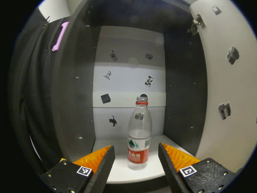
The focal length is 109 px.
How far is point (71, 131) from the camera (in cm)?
19.7
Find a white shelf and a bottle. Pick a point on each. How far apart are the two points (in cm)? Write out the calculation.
White shelf: at (123, 173), depth ≈ 22.2 cm
Bottle: at (139, 133), depth ≈ 23.4 cm
Offset in the image plane ≈ 15.5 cm
Depth offset = 23.4 - 22.2 = 1.2 cm
Straight-line distance = √(offset in the image plane² + depth offset²) = √(15.5² + 1.2²) = 15.5 cm
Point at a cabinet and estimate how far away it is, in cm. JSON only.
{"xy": [73, 98], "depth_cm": 22.7}
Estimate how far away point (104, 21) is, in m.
0.404
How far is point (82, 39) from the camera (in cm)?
24.3
